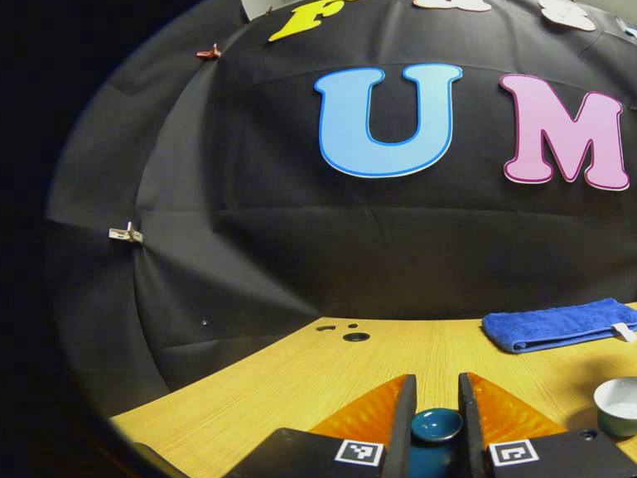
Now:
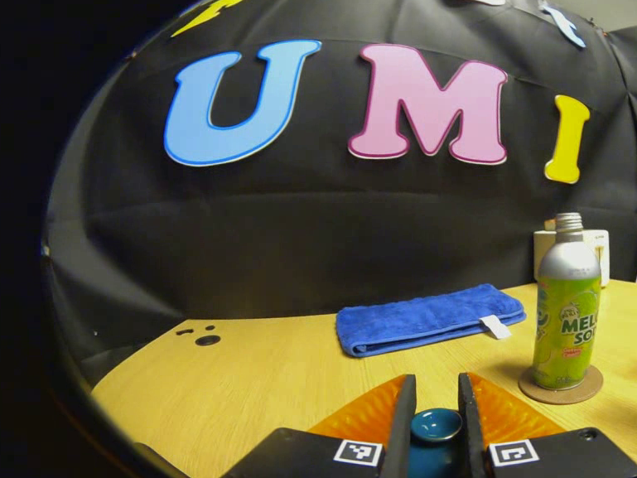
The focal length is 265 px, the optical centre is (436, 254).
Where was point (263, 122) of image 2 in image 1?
[427, 141]
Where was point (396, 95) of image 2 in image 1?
[538, 125]
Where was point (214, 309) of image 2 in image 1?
[353, 308]
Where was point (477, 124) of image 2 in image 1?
[605, 153]
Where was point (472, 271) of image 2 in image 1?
[598, 286]
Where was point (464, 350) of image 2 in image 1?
[601, 350]
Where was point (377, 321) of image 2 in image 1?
[527, 324]
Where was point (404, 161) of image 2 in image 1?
[549, 186]
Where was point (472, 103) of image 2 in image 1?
[599, 133]
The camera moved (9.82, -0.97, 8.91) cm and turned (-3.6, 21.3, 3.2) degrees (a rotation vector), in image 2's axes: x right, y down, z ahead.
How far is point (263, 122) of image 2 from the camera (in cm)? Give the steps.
Same point in image 1: (427, 141)
Lens distortion: too large to triangulate
Depth ~ 35.1 cm
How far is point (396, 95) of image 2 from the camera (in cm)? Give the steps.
Same point in image 1: (538, 125)
Lens distortion: too large to triangulate
Depth ~ 44.1 cm
